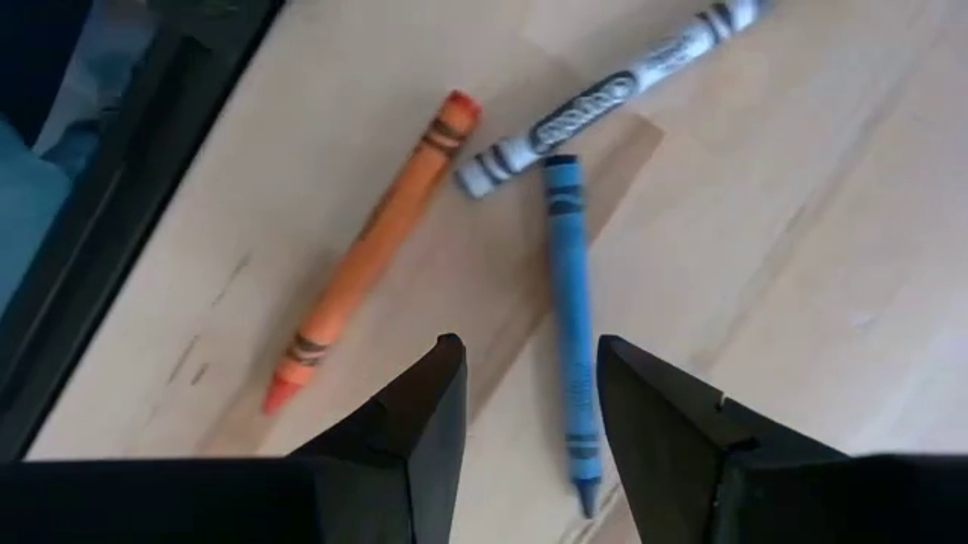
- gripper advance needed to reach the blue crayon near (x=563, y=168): 2.1 centimeters
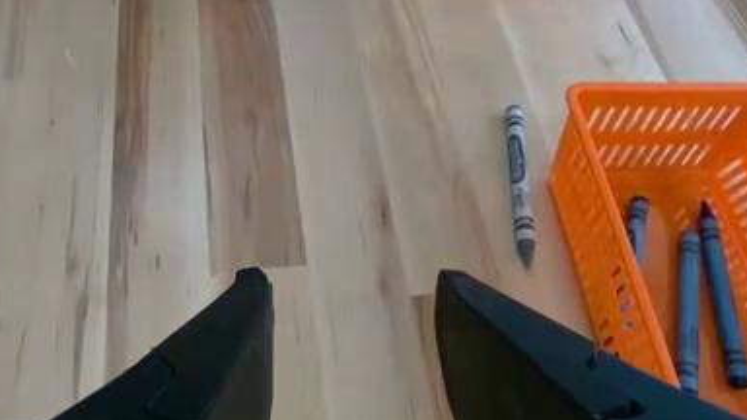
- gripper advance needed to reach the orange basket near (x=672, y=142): 19.9 centimeters
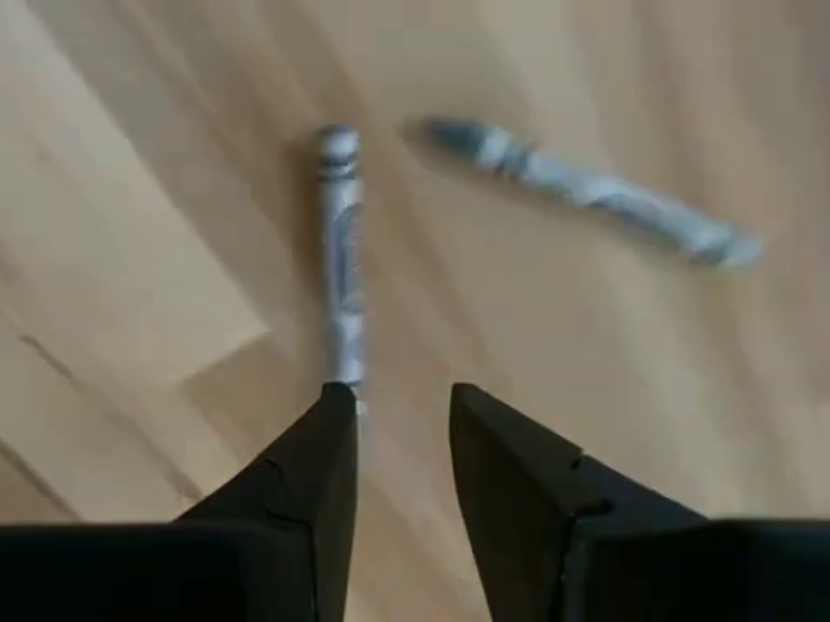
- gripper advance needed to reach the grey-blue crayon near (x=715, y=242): 5.4 centimeters
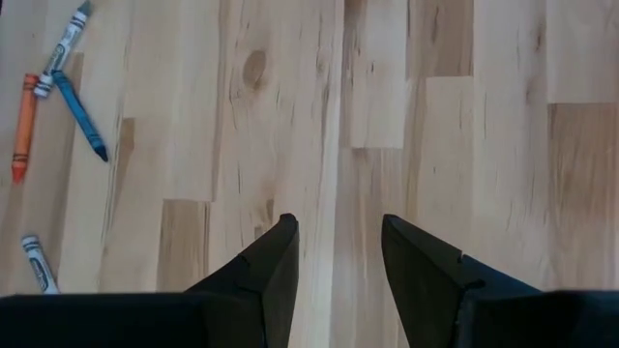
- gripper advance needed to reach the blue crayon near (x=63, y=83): 17.2 centimeters
